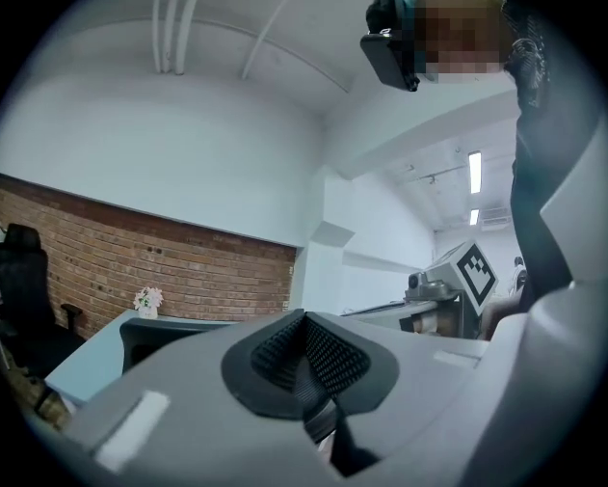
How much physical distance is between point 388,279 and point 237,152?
2.72 metres

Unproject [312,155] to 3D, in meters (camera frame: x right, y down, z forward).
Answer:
(0.093, -0.939, 1.413)

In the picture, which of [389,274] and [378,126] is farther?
[389,274]

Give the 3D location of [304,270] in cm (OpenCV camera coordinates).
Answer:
(0.0, 22.7, 120.5)

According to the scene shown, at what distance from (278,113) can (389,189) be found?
217.2cm

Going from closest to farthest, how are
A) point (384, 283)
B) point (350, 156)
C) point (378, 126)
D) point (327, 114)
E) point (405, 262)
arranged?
1. point (378, 126)
2. point (350, 156)
3. point (327, 114)
4. point (384, 283)
5. point (405, 262)

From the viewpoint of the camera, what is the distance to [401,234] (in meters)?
2.40

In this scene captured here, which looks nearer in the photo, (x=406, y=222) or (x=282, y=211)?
(x=282, y=211)

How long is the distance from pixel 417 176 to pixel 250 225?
3.29m

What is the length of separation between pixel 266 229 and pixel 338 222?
1.953ft

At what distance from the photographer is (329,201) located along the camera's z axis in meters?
1.16

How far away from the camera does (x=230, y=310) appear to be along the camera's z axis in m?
1.01

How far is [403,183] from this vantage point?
2.59m

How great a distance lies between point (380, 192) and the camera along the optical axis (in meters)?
2.14

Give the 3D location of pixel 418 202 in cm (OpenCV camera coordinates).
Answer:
(276.1, -97.0, 290.5)

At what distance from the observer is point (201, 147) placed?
32.84 inches

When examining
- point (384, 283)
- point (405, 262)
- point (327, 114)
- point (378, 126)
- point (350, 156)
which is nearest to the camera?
point (378, 126)

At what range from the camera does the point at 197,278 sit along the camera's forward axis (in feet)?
2.96

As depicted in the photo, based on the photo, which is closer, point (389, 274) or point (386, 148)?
point (386, 148)

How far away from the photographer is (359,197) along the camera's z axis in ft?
6.11

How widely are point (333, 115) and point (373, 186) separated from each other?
3.900ft

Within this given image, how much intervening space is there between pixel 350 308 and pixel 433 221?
12.392ft

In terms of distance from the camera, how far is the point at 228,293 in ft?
3.34
